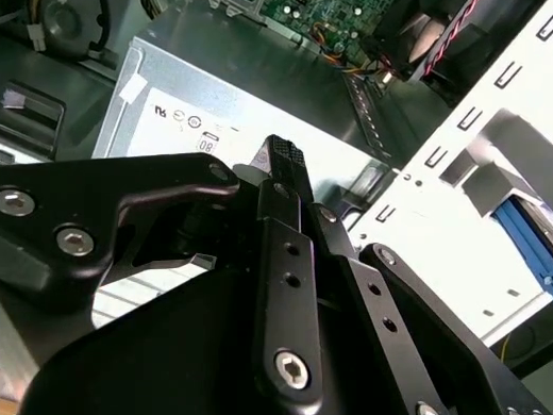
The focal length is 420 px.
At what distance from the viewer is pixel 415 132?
0.773 feet

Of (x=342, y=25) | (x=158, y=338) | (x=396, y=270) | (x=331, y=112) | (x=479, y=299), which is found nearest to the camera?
(x=158, y=338)

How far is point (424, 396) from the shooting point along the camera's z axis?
0.237 feet

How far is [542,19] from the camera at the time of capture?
162mm

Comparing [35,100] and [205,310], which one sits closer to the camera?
[205,310]

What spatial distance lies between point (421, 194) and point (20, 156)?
0.203m

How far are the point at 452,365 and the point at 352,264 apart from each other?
3.1 cm

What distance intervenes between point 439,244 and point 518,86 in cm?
30.1

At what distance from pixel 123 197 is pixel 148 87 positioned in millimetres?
125

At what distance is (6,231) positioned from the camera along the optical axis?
0.064 metres

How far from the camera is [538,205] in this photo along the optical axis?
1.224 ft

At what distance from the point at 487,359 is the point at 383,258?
35 millimetres

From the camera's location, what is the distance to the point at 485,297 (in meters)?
0.502

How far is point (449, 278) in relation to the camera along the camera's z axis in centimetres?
48.5

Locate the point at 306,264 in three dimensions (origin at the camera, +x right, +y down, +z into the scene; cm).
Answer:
(0.6, 1.2, 9.2)

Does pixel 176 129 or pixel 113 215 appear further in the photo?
pixel 176 129

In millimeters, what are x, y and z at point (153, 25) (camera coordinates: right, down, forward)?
(-61, -91, 202)

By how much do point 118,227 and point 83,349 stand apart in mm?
31

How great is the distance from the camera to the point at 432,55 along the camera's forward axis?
0.182 m

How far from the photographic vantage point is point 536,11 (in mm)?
161

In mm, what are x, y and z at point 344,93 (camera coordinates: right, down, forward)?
(45, -77, 281)

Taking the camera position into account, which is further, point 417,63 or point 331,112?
point 331,112

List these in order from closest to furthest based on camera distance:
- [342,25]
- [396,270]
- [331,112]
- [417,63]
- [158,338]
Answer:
[158,338] < [396,270] < [417,63] < [331,112] < [342,25]
